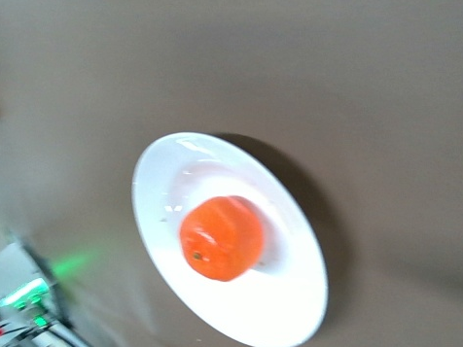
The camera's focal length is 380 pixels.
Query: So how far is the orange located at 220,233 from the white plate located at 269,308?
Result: 10.3 centimetres.
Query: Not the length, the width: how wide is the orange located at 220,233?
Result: 7.2 centimetres.
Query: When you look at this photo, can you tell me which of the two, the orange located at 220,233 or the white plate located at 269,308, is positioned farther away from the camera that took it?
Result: The white plate.
